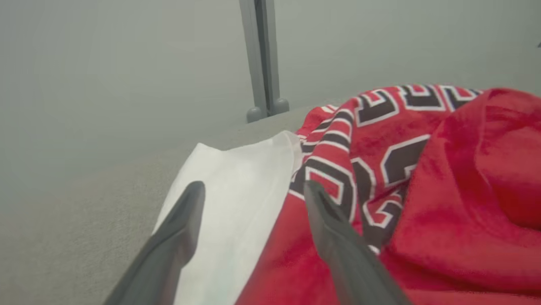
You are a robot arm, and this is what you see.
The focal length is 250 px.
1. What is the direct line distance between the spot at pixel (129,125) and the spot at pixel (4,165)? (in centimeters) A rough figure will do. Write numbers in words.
twenty-eight centimetres
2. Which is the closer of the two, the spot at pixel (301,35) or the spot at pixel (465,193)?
the spot at pixel (465,193)
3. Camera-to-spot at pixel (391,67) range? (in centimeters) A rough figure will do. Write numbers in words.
seventy centimetres
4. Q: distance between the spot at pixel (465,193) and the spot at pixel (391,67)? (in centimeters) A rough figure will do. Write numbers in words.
sixty-seven centimetres
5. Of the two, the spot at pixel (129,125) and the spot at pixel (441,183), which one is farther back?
the spot at pixel (129,125)
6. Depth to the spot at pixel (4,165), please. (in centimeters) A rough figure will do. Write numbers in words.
forty-nine centimetres
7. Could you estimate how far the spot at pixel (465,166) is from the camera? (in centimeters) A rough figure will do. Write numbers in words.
thirteen centimetres
